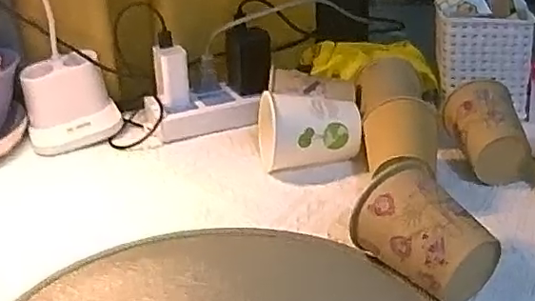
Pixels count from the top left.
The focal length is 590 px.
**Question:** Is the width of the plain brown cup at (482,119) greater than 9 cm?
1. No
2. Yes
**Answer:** 1.

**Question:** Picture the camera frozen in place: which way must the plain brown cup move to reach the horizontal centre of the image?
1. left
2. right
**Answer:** 1.

